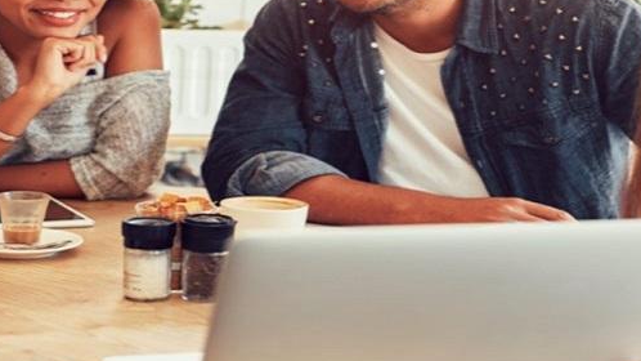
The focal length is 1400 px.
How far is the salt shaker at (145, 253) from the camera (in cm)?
166.1
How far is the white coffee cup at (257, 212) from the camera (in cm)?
173.7
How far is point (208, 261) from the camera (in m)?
1.67
